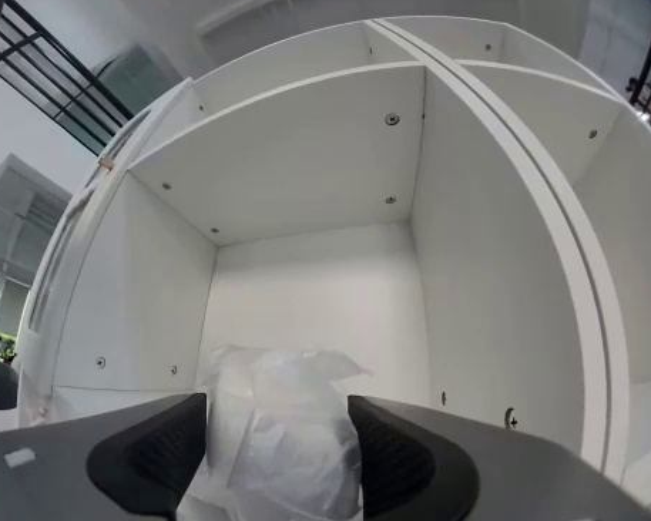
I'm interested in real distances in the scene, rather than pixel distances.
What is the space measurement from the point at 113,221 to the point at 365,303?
381 millimetres

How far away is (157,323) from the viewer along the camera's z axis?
25.4 centimetres

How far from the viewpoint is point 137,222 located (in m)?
0.242

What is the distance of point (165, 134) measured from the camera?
0.992 ft

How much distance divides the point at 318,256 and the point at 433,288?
188mm

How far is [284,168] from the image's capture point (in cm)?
27.4

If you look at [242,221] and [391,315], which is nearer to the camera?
[391,315]

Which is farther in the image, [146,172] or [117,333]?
[146,172]

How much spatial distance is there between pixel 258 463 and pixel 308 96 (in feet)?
0.929

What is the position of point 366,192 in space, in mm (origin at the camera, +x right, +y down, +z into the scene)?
(62, -99, 319)

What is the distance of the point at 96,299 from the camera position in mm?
166

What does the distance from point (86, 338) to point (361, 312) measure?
1.215 feet

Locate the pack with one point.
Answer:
(284, 454)

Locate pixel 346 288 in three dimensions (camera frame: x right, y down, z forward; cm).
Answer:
(3.4, 4.3, 34.0)

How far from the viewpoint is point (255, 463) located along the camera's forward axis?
64 millimetres

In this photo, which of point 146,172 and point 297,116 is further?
point 146,172

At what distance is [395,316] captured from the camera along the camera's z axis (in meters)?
0.307

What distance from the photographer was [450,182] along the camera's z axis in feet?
0.625
